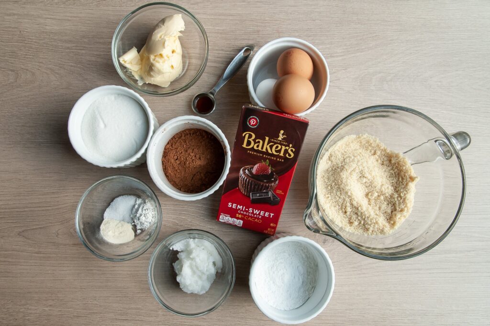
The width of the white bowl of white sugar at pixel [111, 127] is 10.2 cm.
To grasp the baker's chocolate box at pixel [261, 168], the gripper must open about 7.6 cm.
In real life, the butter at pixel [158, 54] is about 9.6 cm long.
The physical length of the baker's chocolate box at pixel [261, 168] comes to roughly 14.6 cm.
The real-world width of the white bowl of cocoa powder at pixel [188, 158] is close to 10.3 cm.
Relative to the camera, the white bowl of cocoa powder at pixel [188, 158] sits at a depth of 44.6 cm.
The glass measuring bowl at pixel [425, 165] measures 18.4 cm across.
